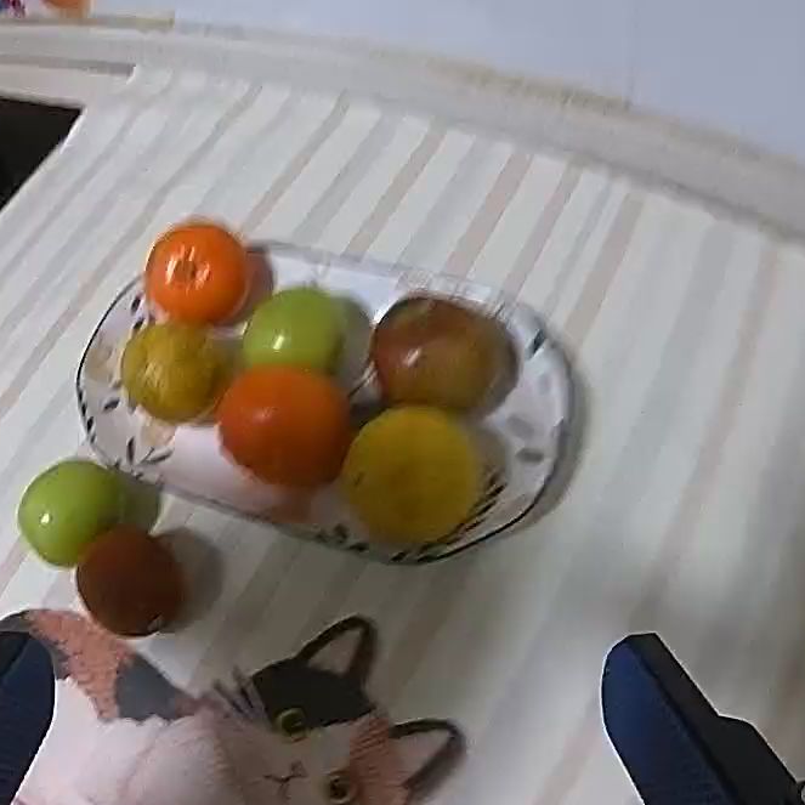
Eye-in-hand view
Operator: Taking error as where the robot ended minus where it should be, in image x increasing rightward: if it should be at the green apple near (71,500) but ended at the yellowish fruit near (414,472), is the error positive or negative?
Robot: positive
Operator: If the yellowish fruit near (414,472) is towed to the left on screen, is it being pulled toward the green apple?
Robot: yes
